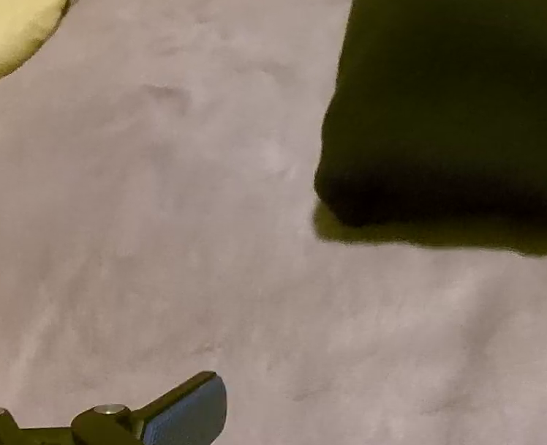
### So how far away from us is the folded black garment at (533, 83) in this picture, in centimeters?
27.2 cm

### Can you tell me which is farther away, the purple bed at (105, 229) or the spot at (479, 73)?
the purple bed at (105, 229)

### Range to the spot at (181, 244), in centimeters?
33.0 cm

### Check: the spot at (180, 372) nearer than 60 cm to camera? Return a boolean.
true

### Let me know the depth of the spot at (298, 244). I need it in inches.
12.2 in

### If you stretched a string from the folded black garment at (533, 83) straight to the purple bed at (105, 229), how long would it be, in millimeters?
280 mm

